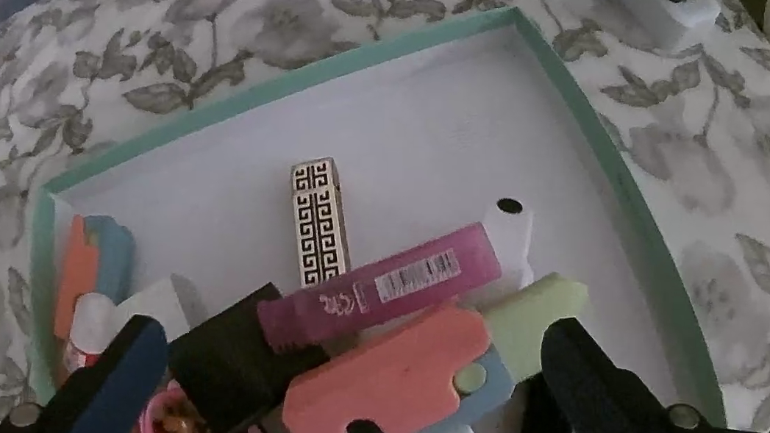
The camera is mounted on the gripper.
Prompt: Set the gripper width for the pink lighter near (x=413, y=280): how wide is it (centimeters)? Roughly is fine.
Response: ~2 cm.

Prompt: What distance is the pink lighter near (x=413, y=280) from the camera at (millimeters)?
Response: ~136 mm.

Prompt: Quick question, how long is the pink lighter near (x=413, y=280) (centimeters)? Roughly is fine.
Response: ~8 cm.

